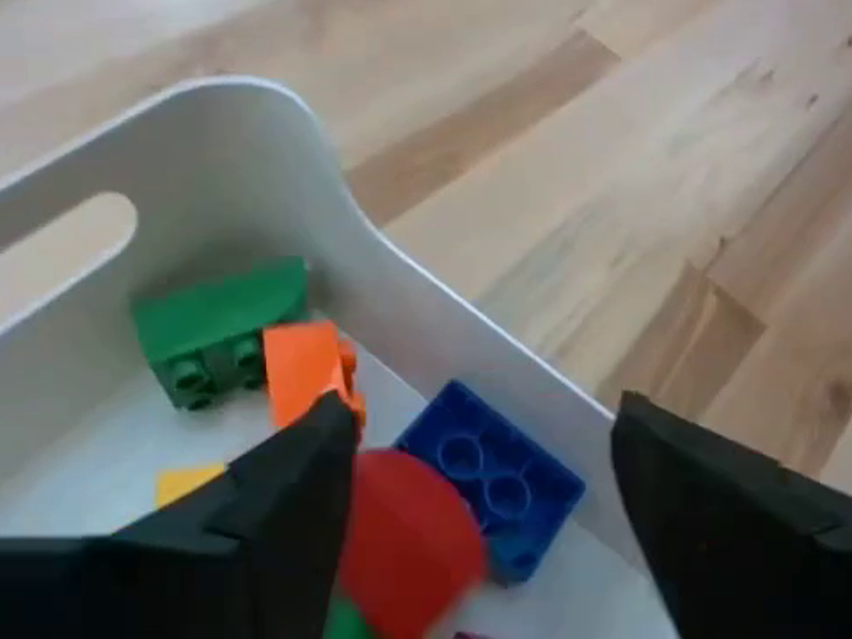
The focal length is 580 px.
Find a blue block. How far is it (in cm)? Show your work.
Location: (519, 487)
Opposite edges: (411, 428), (551, 540)
Span in pixels = sqrt((551 - 411)^2 + (540 - 428)^2) = 179 px
Actual span: about 4.7 cm
Depth = focal length * actual span / span in pixels = 580 * 4.7 / 179 = 15.2 cm
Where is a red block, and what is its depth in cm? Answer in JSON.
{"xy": [412, 561], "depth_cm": 12.3}
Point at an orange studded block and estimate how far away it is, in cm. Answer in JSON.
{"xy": [309, 357], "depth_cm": 14.4}
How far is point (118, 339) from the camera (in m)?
0.157
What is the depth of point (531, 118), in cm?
26.4
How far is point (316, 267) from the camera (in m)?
0.172
